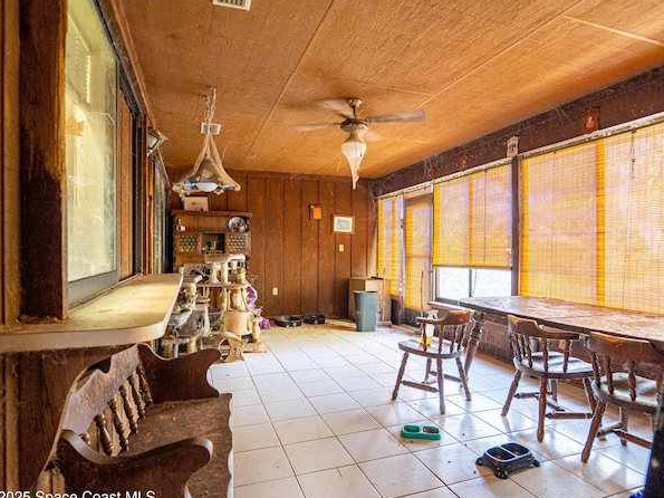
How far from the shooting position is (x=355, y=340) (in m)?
5.38

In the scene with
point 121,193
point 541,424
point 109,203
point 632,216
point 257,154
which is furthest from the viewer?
point 257,154

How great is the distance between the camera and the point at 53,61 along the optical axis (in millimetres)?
876

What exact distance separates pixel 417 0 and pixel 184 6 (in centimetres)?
129

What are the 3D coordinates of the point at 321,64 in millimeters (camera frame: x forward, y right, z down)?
(2866, -71, -1340)

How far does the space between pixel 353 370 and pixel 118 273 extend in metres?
2.65

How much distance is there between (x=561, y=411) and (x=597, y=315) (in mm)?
708

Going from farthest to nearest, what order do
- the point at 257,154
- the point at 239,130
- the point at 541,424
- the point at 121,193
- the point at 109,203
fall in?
the point at 257,154, the point at 239,130, the point at 541,424, the point at 121,193, the point at 109,203

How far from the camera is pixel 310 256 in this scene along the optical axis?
7042 millimetres

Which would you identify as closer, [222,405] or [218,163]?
[222,405]

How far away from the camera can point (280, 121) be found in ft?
13.6

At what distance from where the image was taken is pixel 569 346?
8.19 ft

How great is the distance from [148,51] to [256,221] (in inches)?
163

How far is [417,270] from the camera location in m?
5.99

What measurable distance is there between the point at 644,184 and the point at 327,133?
3.03 m

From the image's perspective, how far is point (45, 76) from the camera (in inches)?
34.2

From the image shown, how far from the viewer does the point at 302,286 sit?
22.9 feet

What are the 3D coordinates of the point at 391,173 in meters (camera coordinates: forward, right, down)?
(6.76, 1.02, -1.30)

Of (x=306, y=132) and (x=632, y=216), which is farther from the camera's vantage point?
(x=306, y=132)

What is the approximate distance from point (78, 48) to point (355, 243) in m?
6.14

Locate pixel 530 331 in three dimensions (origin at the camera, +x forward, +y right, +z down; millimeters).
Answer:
(2402, 1236, 510)

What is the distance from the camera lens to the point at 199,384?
1.96 meters

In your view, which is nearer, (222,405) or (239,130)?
(222,405)
